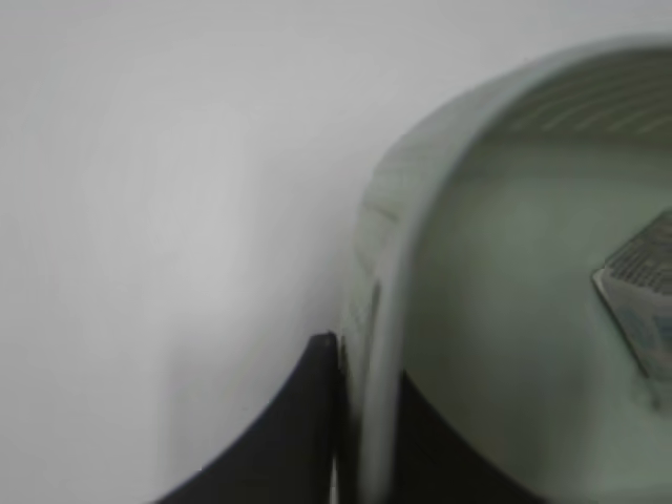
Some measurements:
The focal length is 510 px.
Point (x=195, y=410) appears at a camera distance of 0.176 m.
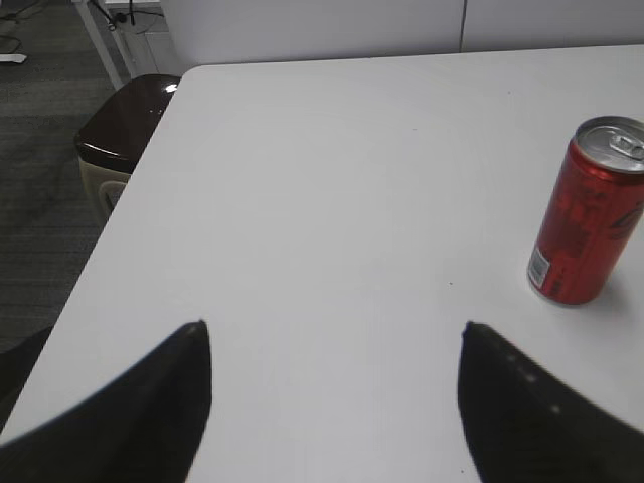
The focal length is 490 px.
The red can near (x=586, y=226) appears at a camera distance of 0.325 m.
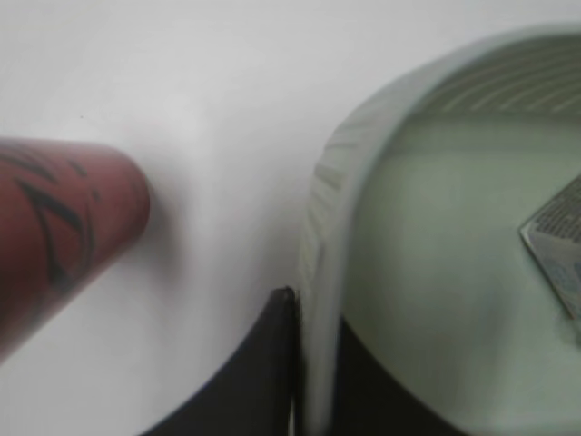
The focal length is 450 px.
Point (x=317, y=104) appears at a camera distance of 0.200 m.
